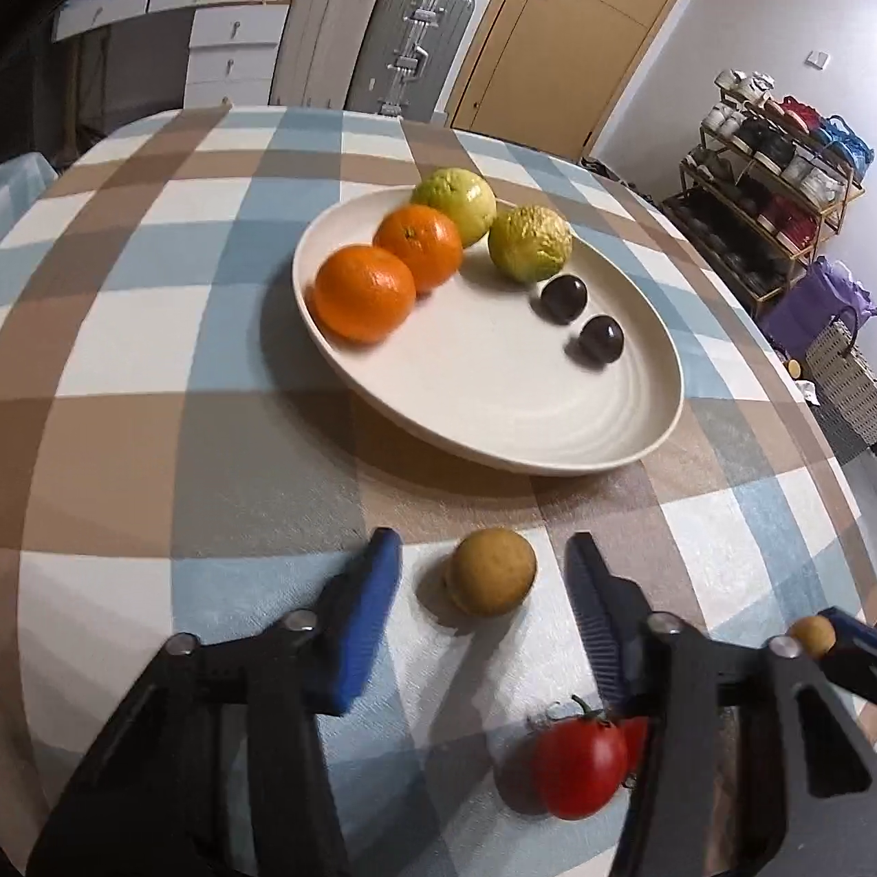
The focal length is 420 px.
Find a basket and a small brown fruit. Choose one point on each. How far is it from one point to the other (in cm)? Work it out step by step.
Basket: pixel (838, 367), depth ≈ 88.5 cm
Small brown fruit: pixel (491, 569), depth ≈ 13.0 cm
Offset across the image ≈ 104.7 cm
Depth offset = 88.5 - 13.0 = 75.5 cm
Distance = sqrt(offset across the image^2 + depth offset^2) = sqrt(104.7^2 + 75.5^2) = 129.1 cm
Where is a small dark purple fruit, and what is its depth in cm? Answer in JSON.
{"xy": [563, 299], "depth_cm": 25.0}
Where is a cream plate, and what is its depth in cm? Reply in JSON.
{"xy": [476, 373], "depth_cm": 21.1}
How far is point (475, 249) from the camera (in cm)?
27.4
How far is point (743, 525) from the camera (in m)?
0.228
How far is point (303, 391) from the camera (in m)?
0.173
